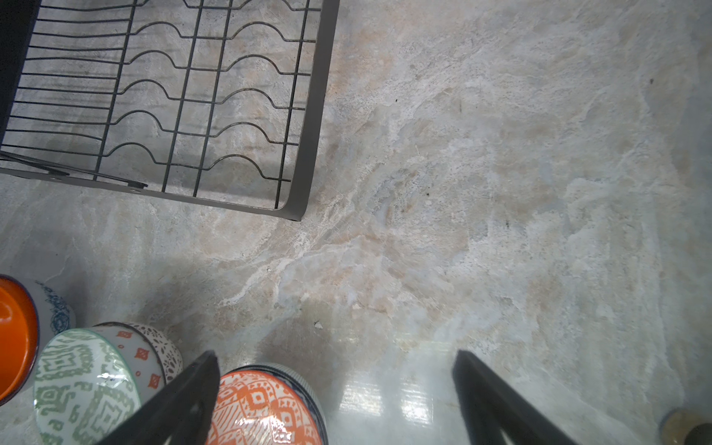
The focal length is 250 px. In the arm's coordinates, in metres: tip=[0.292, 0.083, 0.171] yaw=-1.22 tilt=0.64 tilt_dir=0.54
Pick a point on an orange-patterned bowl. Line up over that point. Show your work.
Orange-patterned bowl: pixel (265, 411)
Where the gripper would land: (356, 302)
Gap right in the picture ≈ -0.061 m
Gap up in the picture ≈ -0.063 m
Picture right, in the arm's axes = (cos(yaw), sin(yaw)) = (cos(-1.22), sin(-1.22)) = (0.344, -0.939)
Picture up, in the arm's axes = (-sin(yaw), cos(yaw)) = (0.939, 0.344)
Move = gap right × picture right + gap up × picture up = -0.061 × (0.344, -0.939) + (-0.063) × (0.939, 0.344) = (-0.080, 0.036) m
Target = tip + move = (0.292, 0.083) + (-0.080, 0.036) = (0.212, 0.119) m
Length of the move = √((-0.080)² + 0.036²) = 0.088 m
Lined up to begin with (within 0.02 m)? 0.088 ≥ 0.02, so no
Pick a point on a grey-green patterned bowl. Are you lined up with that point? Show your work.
Grey-green patterned bowl: pixel (87, 399)
Where the gripper would land: (356, 302)
Gap right in the picture ≈ -0.252 m
Gap up in the picture ≈ -0.083 m
Picture right, in the arm's axes = (cos(yaw), sin(yaw)) = (cos(-1.22), sin(-1.22)) = (0.344, -0.939)
Picture up, in the arm's axes = (-sin(yaw), cos(yaw)) = (0.939, 0.344)
Move = gap right × picture right + gap up × picture up = -0.252 × (0.344, -0.939) + (-0.083) × (0.939, 0.344) = (-0.165, 0.208) m
Target = tip + move = (0.292, 0.083) + (-0.165, 0.208) = (0.127, 0.291) m
Length of the move = √((-0.165)² + 0.208²) = 0.265 m
Lined up (within 0.02 m)? 0.265 ≥ 0.02, so no
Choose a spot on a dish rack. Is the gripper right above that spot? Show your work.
Dish rack: pixel (159, 98)
Where the gripper would land: (356, 302)
Gap right in the picture ≈ -0.234 m
Gap up in the picture ≈ 0.223 m
Picture right, in the arm's axes = (cos(yaw), sin(yaw)) = (cos(-1.22), sin(-1.22)) = (0.344, -0.939)
Picture up, in the arm's axes = (-sin(yaw), cos(yaw)) = (0.939, 0.344)
Move = gap right × picture right + gap up × picture up = -0.234 × (0.344, -0.939) + 0.223 × (0.939, 0.344) = (0.129, 0.296) m
Target = tip + move = (0.292, 0.083) + (0.129, 0.296) = (0.421, 0.379) m
Length of the move = √(0.129² + 0.296²) = 0.323 m
Lined up (within 0.02 m)? 0.323 ≥ 0.02, so no
